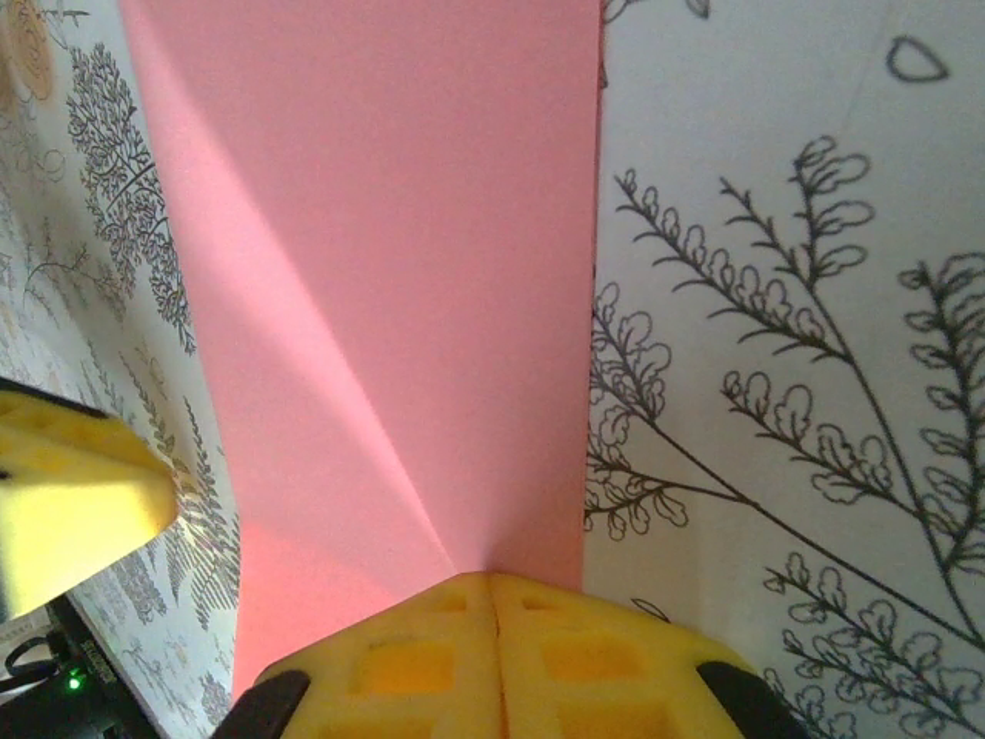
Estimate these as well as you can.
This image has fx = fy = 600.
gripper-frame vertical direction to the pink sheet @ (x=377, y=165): Up.
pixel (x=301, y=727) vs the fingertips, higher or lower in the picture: Lower.
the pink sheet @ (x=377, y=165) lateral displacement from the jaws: Left 0.7 in.
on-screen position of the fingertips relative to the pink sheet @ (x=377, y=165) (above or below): Below.
